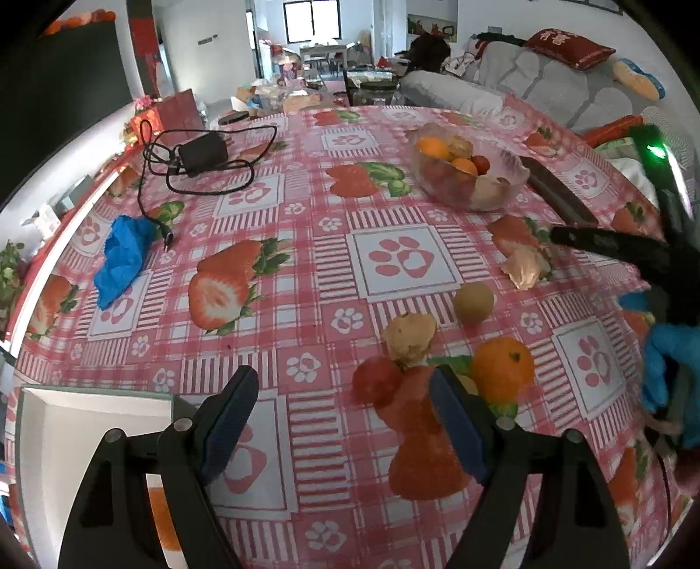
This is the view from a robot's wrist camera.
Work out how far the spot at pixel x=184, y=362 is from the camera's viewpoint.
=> approx. 14.9 cm
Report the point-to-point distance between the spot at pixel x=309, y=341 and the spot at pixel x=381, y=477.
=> approx. 8.6 cm
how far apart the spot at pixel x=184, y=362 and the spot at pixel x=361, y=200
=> approx. 19.9 cm
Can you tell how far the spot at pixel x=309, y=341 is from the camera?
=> approx. 15.6 cm
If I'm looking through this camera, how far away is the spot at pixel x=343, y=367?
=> approx. 14.5 cm
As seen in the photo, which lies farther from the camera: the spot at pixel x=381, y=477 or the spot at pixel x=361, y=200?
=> the spot at pixel x=361, y=200
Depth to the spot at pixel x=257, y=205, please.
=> approx. 24.1 cm
